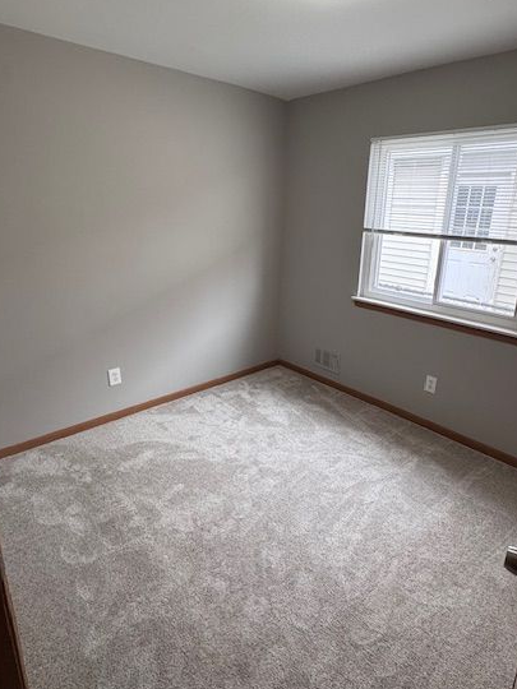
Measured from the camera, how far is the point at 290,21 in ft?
5.99

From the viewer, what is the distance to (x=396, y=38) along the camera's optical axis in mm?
1981

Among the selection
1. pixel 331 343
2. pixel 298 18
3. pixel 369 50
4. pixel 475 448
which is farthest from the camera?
pixel 331 343

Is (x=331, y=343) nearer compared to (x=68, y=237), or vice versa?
(x=68, y=237)

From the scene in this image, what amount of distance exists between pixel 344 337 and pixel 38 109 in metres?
2.49

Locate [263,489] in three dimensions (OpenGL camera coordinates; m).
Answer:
(0.03, -0.77, -2.27)

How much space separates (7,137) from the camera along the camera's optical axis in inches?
82.7

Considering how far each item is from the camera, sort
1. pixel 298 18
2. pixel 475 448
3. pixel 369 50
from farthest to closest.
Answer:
1. pixel 475 448
2. pixel 369 50
3. pixel 298 18

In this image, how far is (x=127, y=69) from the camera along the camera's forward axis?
7.83 ft

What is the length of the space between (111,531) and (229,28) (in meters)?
2.47

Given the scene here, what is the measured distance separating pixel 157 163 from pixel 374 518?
8.11 ft

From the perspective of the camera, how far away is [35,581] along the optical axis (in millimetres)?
1724

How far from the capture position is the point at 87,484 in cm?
229

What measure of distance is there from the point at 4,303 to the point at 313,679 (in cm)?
225

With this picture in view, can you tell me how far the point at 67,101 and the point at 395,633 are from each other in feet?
9.62

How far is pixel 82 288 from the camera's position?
257cm

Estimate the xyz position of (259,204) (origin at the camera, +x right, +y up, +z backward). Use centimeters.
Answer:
(1, 116, -334)

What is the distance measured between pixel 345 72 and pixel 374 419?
92.5 inches

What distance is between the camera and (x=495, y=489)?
2281mm

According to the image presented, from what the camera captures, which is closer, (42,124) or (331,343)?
(42,124)

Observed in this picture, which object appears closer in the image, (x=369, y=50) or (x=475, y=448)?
(x=369, y=50)

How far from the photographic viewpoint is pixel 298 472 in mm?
2410

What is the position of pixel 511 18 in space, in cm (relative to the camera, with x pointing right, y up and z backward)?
(113, 145, -171)
